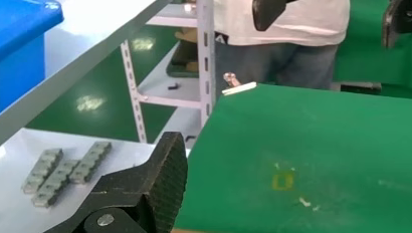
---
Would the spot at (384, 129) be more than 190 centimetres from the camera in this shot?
No.
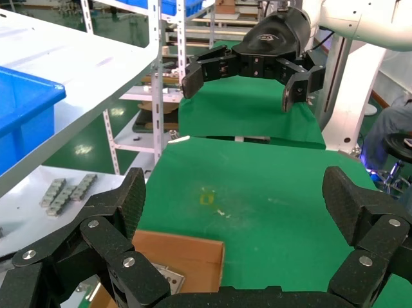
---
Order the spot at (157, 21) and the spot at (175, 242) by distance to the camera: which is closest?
It looks like the spot at (175, 242) is nearer.
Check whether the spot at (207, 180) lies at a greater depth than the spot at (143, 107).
No.
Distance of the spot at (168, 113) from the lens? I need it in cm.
195.5 centimetres from the camera.
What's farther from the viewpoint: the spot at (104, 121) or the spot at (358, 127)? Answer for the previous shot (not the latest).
It's the spot at (104, 121).
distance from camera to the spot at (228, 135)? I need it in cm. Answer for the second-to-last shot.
Depth: 78.5 centimetres.
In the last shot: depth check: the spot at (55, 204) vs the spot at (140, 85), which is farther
Probably the spot at (140, 85).
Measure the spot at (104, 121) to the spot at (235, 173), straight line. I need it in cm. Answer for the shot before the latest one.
It's about 186.2 centimetres.
